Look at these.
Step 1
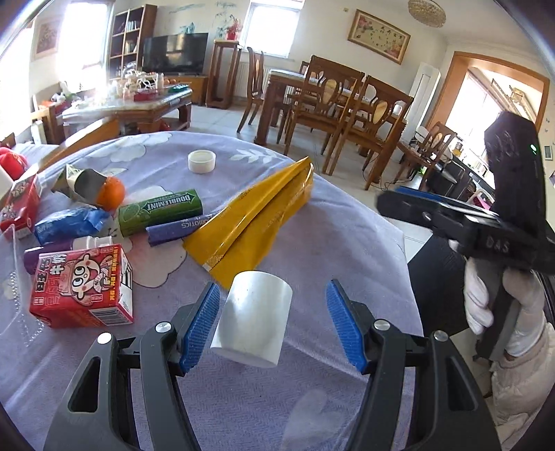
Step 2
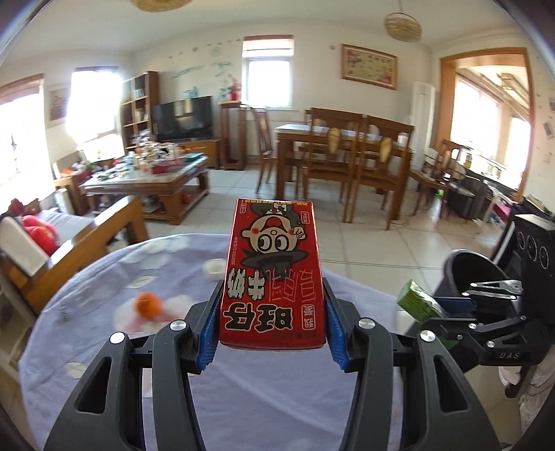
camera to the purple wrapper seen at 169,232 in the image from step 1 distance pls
6 inches
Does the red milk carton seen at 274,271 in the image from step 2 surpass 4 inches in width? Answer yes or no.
no
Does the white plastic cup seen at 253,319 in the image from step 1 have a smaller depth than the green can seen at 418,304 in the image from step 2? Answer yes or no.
yes
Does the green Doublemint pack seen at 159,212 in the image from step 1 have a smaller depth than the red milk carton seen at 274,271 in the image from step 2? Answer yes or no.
no
